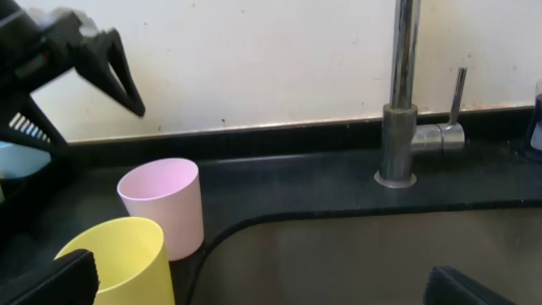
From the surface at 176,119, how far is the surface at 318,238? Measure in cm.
Close to 28 centimetres.

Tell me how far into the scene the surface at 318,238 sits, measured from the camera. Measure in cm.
38 centimetres or so.

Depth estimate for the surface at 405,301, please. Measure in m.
Close to 0.40 metres.

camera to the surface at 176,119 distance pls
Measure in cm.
52 centimetres from the camera.

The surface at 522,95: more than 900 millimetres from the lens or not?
No.

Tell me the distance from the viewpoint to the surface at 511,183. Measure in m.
0.41 metres or so.

